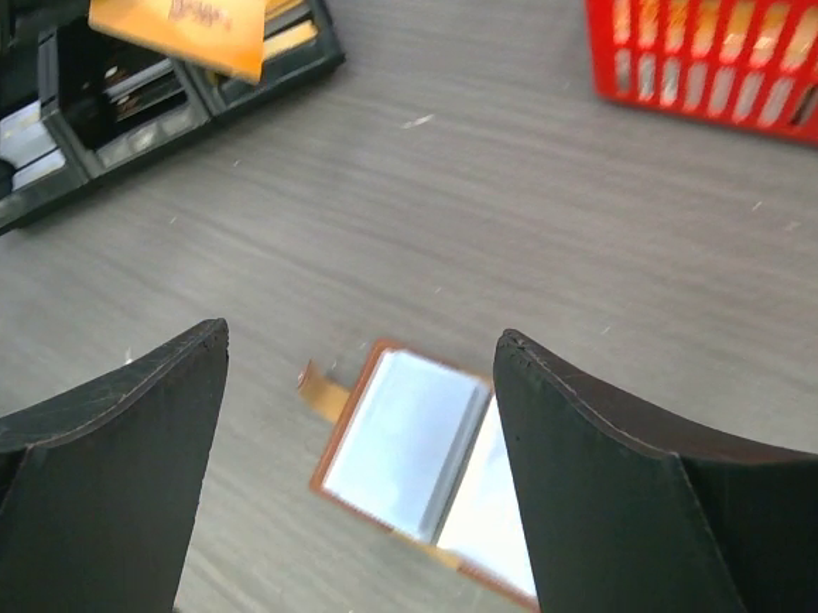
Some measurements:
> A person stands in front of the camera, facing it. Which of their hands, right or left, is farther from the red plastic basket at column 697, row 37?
right
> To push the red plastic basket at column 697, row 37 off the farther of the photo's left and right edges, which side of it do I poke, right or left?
right
